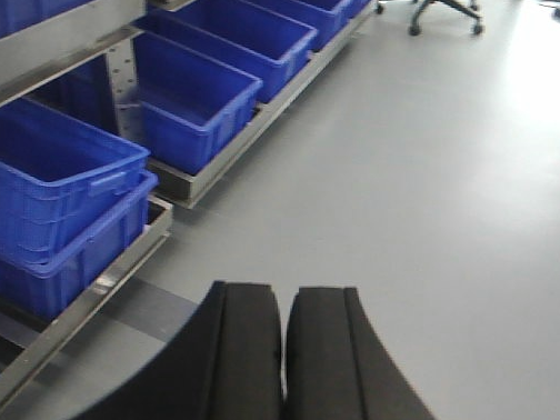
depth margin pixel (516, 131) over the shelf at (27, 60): 1.70m
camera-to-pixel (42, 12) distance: 0.81m
